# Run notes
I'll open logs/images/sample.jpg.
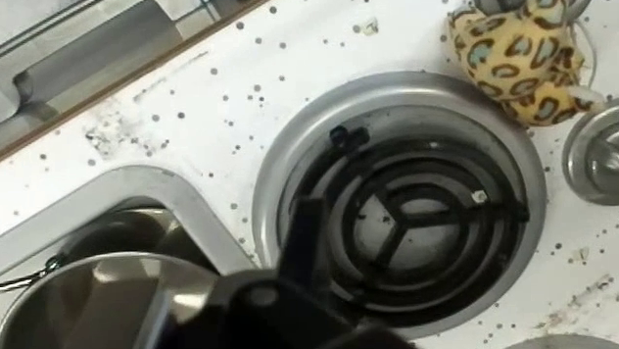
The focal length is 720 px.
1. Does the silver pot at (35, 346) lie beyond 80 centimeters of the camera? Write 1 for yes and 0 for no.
0
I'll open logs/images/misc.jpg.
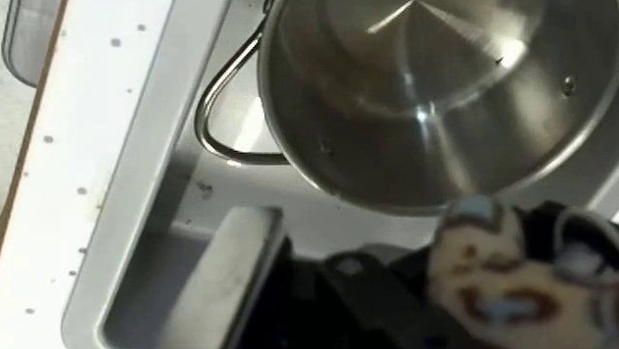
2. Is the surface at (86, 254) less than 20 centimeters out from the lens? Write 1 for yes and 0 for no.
0
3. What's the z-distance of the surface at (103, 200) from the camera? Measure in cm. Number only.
26.9
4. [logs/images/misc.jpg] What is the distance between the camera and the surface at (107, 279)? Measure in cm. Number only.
29.4
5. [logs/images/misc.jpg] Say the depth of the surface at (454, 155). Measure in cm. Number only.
27.2
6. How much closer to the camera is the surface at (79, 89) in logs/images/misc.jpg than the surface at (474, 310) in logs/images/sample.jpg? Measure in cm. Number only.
9.6
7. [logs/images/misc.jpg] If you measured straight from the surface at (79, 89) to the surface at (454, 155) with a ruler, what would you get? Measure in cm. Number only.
13.4
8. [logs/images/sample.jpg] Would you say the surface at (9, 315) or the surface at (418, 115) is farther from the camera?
surface at (9, 315)
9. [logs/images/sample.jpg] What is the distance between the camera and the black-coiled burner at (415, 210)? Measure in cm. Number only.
31.7
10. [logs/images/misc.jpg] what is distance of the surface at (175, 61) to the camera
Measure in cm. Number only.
22.8
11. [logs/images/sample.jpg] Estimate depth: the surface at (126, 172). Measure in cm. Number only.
32.0
